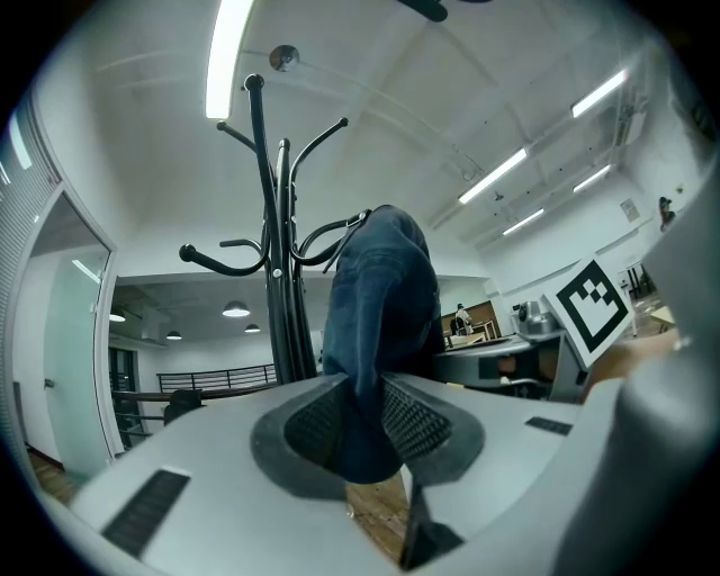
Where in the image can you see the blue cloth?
(383, 304)

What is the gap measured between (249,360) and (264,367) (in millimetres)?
628

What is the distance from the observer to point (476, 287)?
16.086 feet

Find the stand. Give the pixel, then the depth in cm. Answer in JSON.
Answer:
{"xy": [273, 225], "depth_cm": 21.3}

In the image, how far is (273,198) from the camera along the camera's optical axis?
201mm

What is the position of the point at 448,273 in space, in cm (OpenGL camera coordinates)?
(188.7, 31.2, -340.0)

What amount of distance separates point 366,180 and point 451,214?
1.922 metres

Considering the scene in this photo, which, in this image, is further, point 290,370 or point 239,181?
point 239,181

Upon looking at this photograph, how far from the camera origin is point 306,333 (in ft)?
0.698

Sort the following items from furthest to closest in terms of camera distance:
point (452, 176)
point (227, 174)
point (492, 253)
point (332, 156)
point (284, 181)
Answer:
1. point (492, 253)
2. point (452, 176)
3. point (332, 156)
4. point (227, 174)
5. point (284, 181)

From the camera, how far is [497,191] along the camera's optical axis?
2485mm

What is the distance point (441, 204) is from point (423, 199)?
0.455 metres

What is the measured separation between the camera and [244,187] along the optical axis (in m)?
1.702

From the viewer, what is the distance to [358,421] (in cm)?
9.8

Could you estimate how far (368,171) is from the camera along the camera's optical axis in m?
2.227

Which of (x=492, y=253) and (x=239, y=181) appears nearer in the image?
(x=239, y=181)

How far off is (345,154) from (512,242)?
523.6 cm

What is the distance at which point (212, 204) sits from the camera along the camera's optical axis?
153.7 cm

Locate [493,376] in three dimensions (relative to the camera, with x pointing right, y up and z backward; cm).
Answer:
(9.6, -6.4, -9.6)
